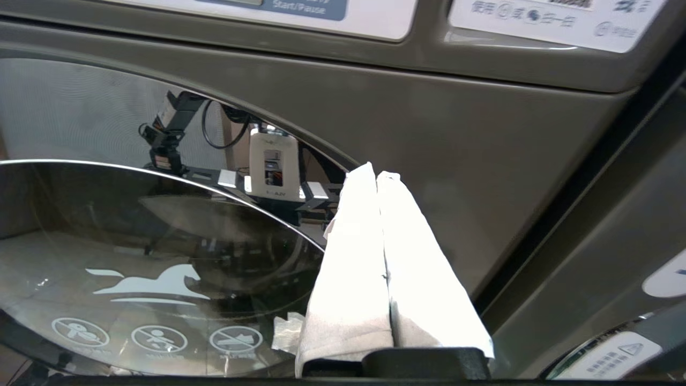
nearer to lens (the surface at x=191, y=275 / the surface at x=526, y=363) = surface at x=191, y=275
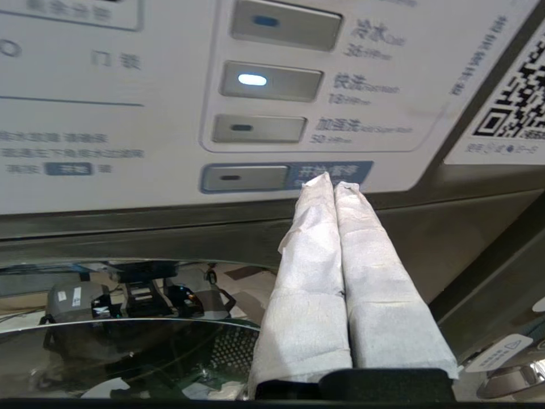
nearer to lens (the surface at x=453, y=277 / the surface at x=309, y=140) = surface at x=309, y=140
